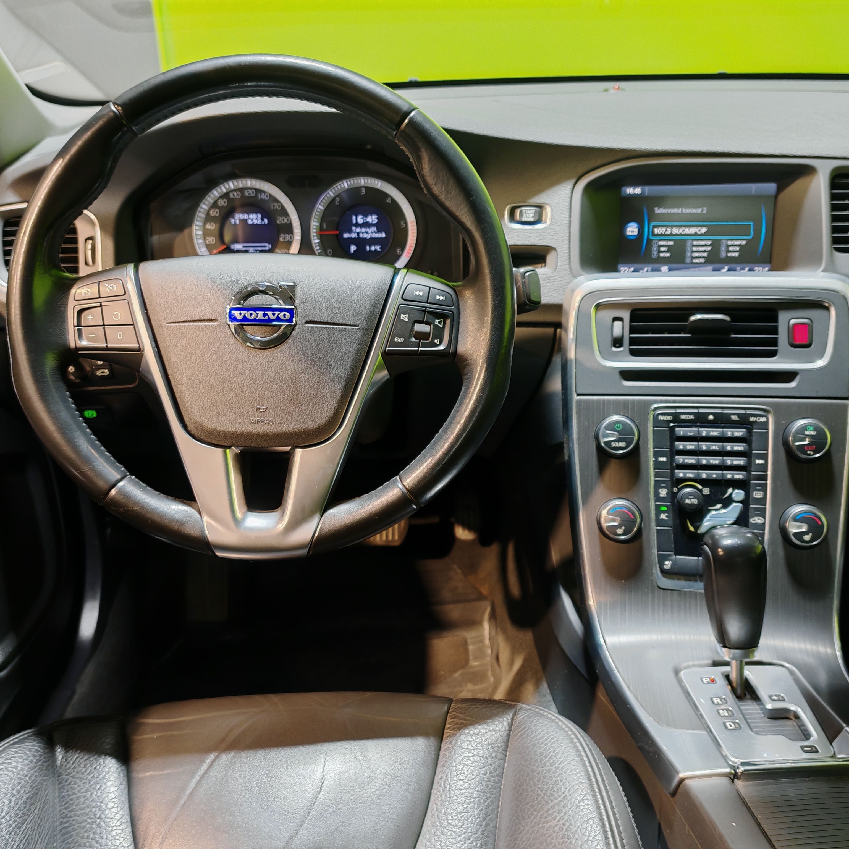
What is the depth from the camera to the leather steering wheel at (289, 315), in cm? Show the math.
Opposite edges: (6, 305), (513, 305)
Physical size across the view ~ 38.6 cm
Size in the image = 513 - 6 = 507 px
Focal length ~ 880 px
Depth = focal length * physical size / size in the image = 880 * 38.6 / 507 = 67.0 cm
